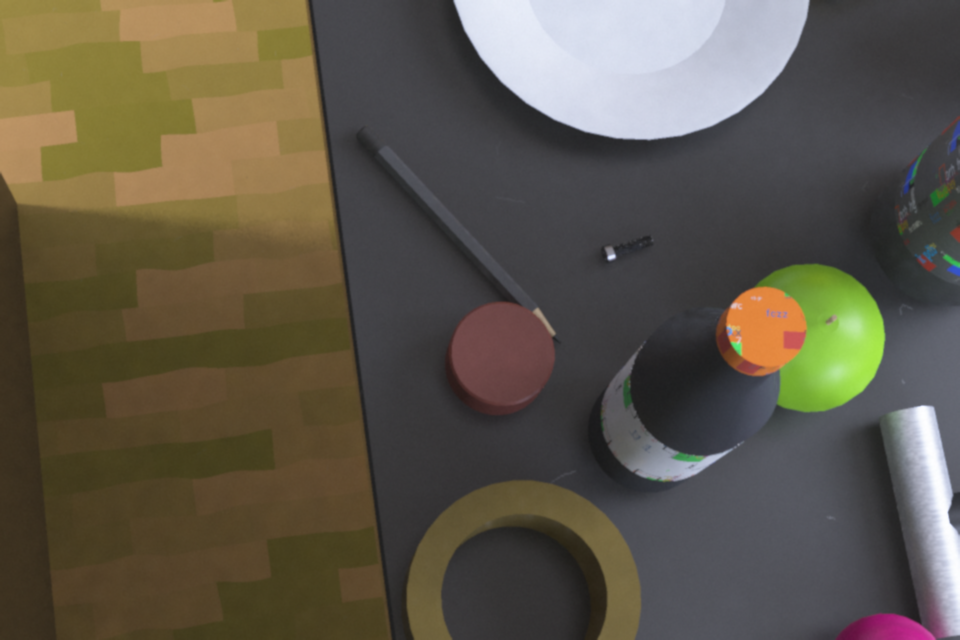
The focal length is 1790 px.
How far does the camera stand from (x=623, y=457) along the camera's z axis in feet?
2.713

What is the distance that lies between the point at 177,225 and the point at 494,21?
0.834 meters

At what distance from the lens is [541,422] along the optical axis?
2.882 ft

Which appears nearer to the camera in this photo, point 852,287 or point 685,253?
point 852,287

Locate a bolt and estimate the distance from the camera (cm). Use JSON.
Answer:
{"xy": [625, 248], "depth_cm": 89.6}

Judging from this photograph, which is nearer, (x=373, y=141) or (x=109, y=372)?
(x=373, y=141)

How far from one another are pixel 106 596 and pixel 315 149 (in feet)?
1.516

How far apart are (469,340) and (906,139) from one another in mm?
261

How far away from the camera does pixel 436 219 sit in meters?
0.891

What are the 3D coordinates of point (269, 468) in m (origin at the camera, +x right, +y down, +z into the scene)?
(-0.193, 0.136, 1.645)

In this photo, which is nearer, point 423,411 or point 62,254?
point 423,411

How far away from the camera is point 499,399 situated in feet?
2.792

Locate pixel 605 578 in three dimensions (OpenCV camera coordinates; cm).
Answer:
(5.7, 11.8, 81.6)

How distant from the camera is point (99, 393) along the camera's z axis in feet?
5.397

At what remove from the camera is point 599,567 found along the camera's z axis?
0.821 meters

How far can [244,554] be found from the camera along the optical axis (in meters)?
1.625

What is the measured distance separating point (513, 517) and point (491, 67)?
0.228m

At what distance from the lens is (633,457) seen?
2.669 ft
